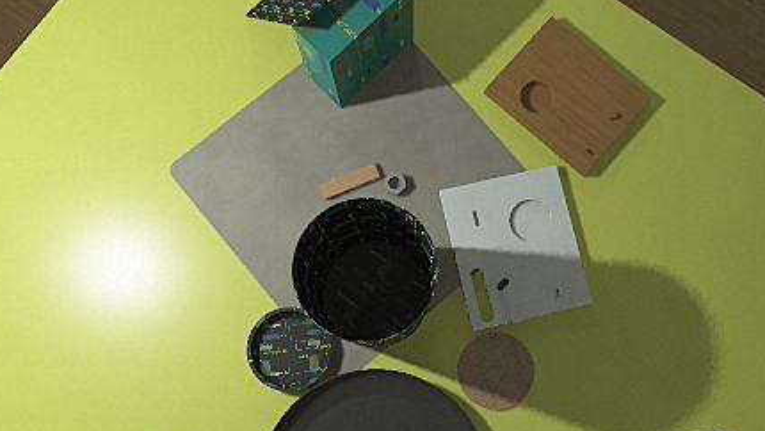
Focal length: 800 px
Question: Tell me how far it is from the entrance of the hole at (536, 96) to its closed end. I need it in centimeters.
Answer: 1.2 cm

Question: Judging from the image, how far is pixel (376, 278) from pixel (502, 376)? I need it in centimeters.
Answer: 19.6 cm

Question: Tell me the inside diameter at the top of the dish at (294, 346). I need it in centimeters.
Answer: 9.1 cm

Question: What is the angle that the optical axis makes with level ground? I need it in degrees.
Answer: 78°

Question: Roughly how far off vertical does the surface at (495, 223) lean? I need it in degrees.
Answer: 90°

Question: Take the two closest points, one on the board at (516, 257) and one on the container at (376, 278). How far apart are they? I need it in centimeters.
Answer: 3.9 cm

